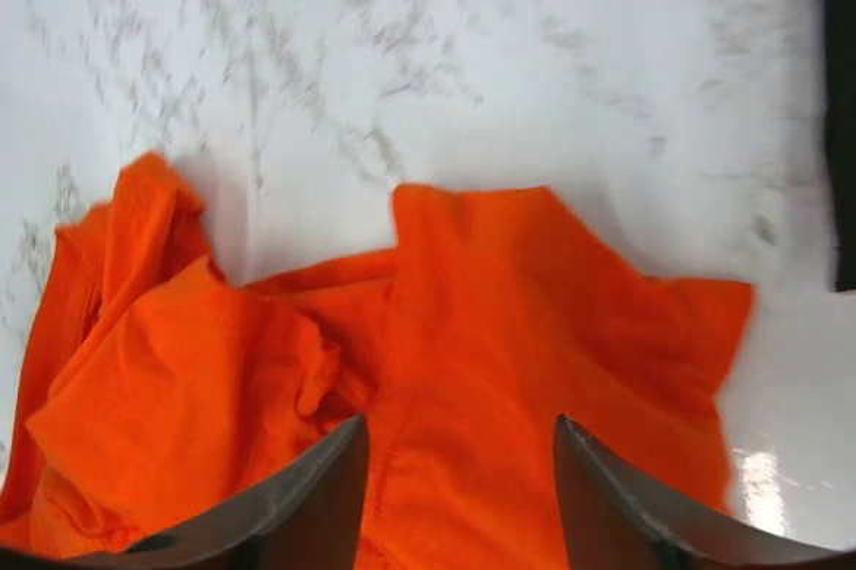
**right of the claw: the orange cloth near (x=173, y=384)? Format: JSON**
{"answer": false}

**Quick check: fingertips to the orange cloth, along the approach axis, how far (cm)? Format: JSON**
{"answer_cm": 7.6}

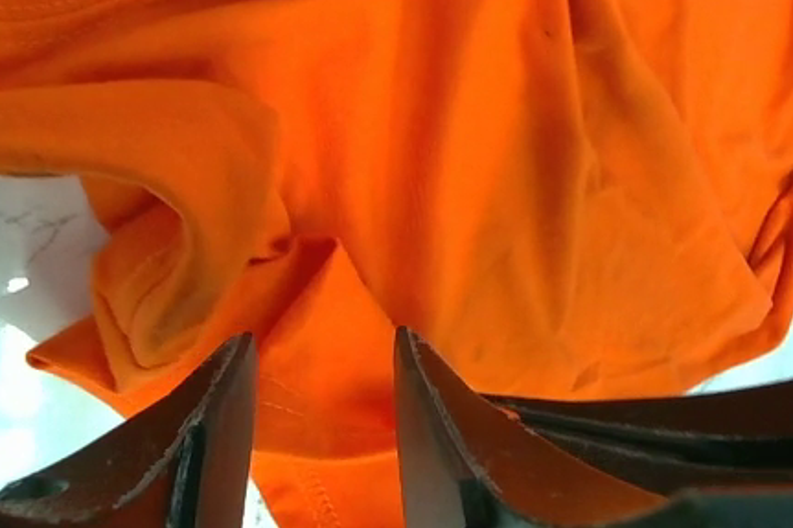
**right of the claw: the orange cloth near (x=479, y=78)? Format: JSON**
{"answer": true}

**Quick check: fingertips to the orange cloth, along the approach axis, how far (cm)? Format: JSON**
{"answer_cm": 11.1}

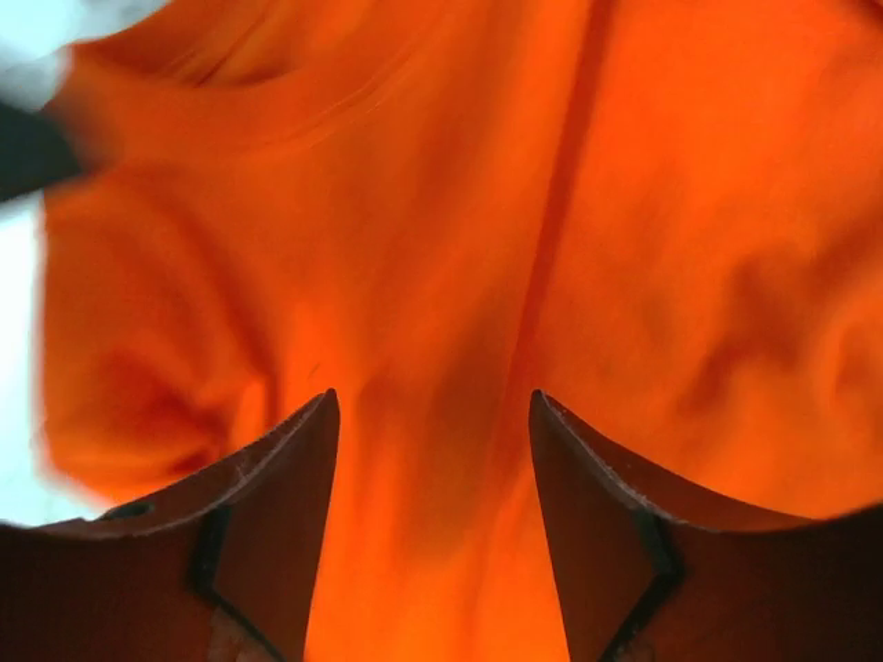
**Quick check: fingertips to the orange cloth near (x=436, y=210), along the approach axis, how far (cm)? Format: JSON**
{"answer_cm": 4.8}

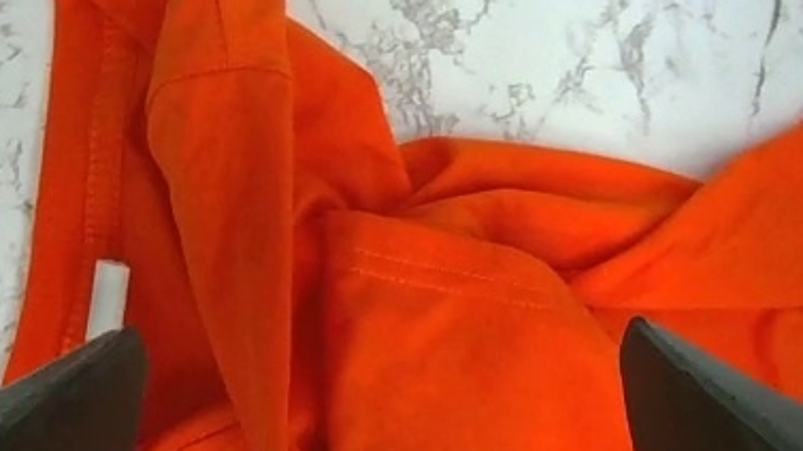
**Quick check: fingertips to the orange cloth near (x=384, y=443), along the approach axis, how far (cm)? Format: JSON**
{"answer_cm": 3.5}

